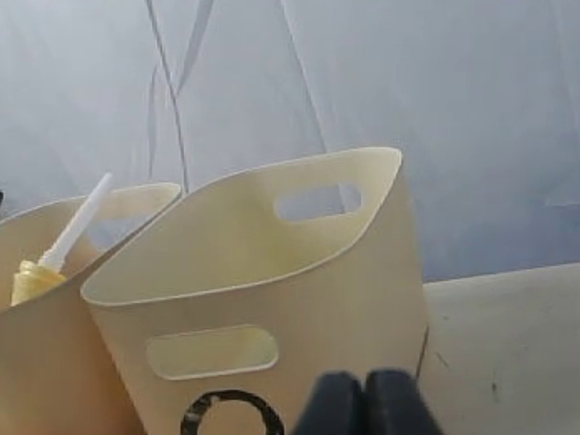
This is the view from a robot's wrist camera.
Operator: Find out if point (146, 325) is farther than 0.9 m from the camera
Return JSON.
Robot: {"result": false}
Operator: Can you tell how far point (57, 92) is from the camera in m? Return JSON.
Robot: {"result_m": 0.940}
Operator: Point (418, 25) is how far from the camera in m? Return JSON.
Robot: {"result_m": 0.765}
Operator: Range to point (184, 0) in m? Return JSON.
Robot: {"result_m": 0.839}
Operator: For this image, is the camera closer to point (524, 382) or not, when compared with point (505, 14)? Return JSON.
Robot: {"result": true}
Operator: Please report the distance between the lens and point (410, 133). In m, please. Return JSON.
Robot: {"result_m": 0.812}
